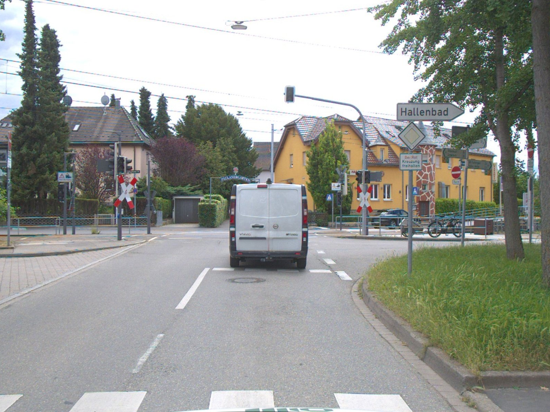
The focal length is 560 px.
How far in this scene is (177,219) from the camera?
167ft

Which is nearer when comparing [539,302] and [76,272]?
[539,302]

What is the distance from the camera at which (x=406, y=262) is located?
469 inches

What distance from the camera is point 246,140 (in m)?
65.7

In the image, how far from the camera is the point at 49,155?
132ft

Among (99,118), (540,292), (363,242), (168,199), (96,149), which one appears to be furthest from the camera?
(99,118)

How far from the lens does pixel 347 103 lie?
87.7 ft

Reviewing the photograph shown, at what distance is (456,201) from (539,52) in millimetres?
56044

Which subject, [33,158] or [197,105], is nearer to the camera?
[33,158]

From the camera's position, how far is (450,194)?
66.5 m

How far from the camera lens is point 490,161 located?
1644cm

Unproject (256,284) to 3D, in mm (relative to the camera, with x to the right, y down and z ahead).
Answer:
(-340, 1412, 10455)

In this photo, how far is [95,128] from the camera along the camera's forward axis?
56.2 metres

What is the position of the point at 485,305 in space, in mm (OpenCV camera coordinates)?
(2081, 933, 5542)

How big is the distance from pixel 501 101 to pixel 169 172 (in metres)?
46.1

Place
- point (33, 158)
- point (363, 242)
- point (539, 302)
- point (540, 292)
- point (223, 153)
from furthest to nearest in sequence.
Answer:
point (223, 153)
point (33, 158)
point (363, 242)
point (540, 292)
point (539, 302)

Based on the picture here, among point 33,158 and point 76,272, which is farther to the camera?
point 33,158

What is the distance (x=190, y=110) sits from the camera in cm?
6794

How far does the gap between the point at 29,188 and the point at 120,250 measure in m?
24.7

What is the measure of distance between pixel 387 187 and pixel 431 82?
47.8m

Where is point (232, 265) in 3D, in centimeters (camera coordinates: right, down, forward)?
(-99, 132, 1290)

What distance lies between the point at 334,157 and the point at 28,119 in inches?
1115

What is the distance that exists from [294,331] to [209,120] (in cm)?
5903
